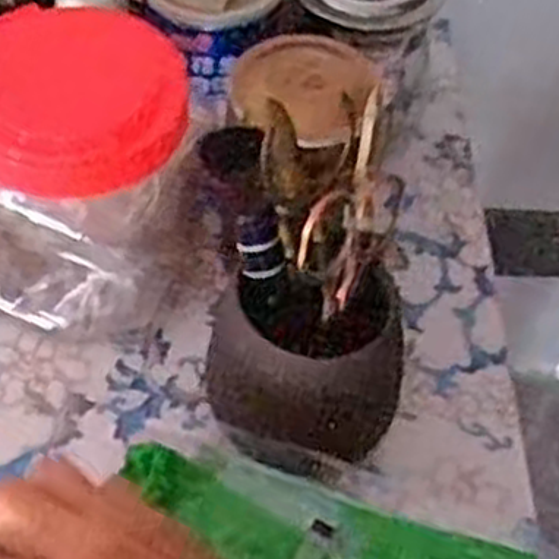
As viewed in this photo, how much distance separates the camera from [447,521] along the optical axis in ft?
1.593

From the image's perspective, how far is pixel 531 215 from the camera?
3.298 ft

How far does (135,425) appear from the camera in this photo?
1.640 ft

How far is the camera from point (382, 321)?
456 mm

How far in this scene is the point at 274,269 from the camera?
0.437m

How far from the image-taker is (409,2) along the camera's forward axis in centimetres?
53.0

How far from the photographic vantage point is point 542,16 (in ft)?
2.816

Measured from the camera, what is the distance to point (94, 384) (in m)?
0.511

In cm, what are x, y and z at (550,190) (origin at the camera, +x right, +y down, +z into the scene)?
(23.1, -7.9, 99.6)

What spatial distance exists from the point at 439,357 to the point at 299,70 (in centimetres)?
15.1

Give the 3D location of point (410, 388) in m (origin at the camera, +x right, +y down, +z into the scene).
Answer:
(0.057, 0.047, 0.524)

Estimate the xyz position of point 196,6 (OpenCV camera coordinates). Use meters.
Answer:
(-0.036, -0.122, 0.488)

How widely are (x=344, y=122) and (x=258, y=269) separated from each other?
0.070m

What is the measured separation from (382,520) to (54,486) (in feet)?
0.400

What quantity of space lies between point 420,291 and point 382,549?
16.1cm

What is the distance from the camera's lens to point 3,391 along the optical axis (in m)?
0.504
